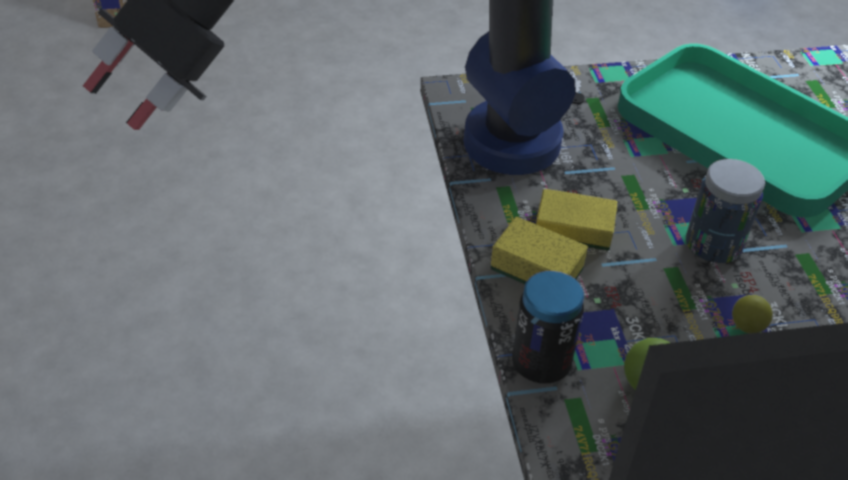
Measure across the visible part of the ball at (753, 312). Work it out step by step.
True size ~ 4.1 cm
Opposite edges: (738, 327), (765, 301)
Size in the image = sqrt((765 - 738)**2 + (327 - 301)**2) = 37 px
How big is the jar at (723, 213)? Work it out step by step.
True size ~ 12.2 cm
Opposite edges: (708, 260), (741, 161)
Size in the image = sqrt((741 - 708)**2 + (260 - 161)**2) = 104 px
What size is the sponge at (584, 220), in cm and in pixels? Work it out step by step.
True size ~ 9.0 cm
Opposite edges: (538, 213), (613, 225)
Size in the image = sqrt((613 - 538)**2 + (225 - 213)**2) = 76 px
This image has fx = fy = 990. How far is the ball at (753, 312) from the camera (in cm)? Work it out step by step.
Depth = focal length * true size / size in the image = 990 * 4.1 / 37 = 109.7 cm
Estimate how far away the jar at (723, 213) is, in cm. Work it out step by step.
Depth = focal length * true size / size in the image = 990 * 12.2 / 104 = 116.1 cm
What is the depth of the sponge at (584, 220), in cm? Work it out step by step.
Depth = focal length * true size / size in the image = 990 * 9.0 / 76 = 117.2 cm
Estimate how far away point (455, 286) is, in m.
2.06
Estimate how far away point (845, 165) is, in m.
1.31
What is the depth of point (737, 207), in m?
1.11
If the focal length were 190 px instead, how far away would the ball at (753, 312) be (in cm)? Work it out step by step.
Depth = focal length * true size / size in the image = 190 * 4.1 / 37 = 21.1 cm
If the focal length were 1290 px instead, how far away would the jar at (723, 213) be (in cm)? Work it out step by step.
Depth = focal length * true size / size in the image = 1290 * 12.2 / 104 = 151.3 cm
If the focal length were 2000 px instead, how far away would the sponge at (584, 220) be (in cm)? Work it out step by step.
Depth = focal length * true size / size in the image = 2000 * 9.0 / 76 = 236.8 cm
